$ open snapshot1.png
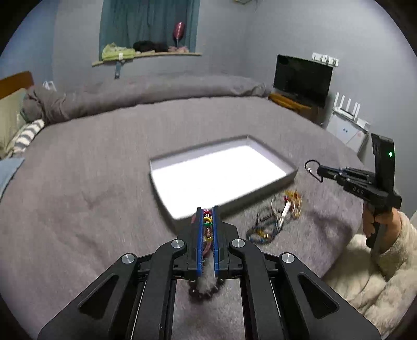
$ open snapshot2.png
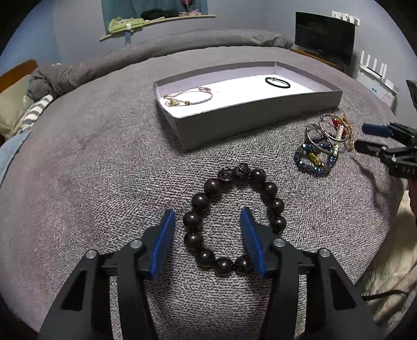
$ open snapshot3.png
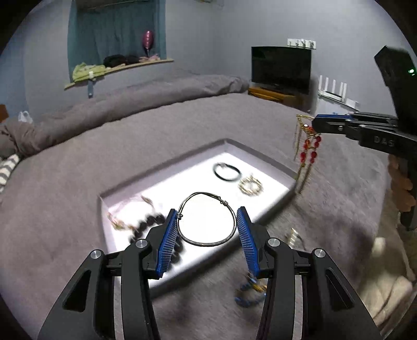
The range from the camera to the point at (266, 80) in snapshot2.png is 280 millimetres.
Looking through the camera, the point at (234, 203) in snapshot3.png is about 246 millimetres away.
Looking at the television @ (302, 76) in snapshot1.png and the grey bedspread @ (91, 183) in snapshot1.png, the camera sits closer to the grey bedspread.
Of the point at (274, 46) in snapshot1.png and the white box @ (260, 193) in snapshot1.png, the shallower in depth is the white box @ (260, 193) in snapshot1.png.
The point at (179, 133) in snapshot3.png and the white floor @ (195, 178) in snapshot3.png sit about 235 millimetres from each other.
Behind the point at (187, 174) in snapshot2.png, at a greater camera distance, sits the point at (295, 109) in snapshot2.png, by 30 millimetres.
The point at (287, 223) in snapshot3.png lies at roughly 207 millimetres from the camera.
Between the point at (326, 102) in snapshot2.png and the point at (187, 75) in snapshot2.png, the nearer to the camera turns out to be the point at (326, 102) in snapshot2.png.
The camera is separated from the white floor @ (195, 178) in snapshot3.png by 300 millimetres.
